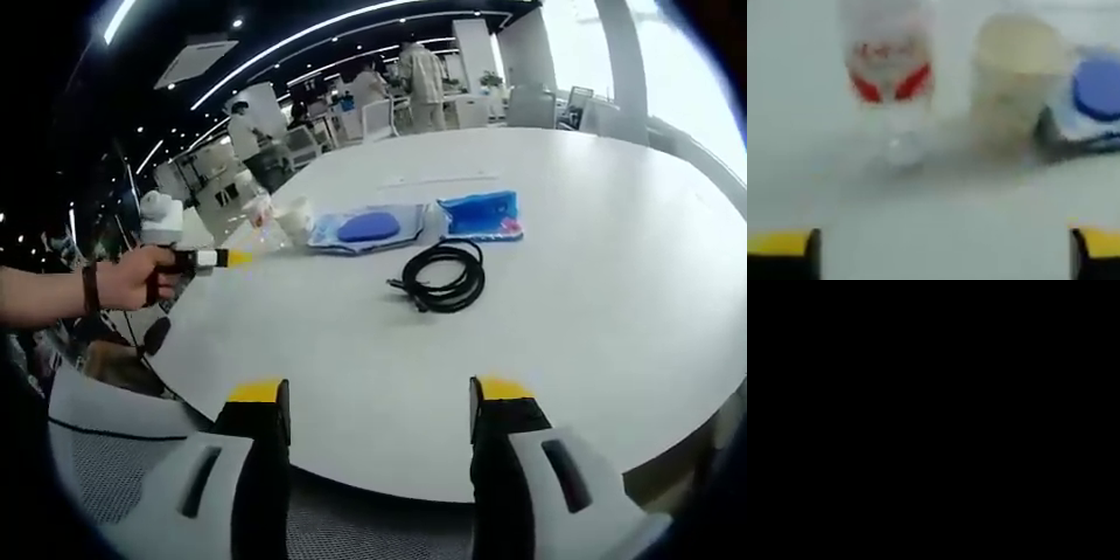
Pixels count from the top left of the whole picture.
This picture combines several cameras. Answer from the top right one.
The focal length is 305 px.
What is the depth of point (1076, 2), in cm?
44.8
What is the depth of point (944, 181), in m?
0.207
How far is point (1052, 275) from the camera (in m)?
0.155
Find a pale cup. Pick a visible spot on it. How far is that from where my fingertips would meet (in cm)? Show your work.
Where the fingertips would meet: pixel (935, 224), depth: about 12.4 cm
Pale cup: pixel (1016, 78), depth: about 17.6 cm
Forward = object depth - fingertip depth = 17.6 - 12.4 = 5.2 cm
Right of the fingertips: about 4.7 cm
Down from the fingertips: about -6.7 cm
Straight-line distance = sqrt(forward^2 + right^2 + down^2) = sqrt(5.2^2 + 4.7^2 + (-6.7)^2) = 9.7 cm
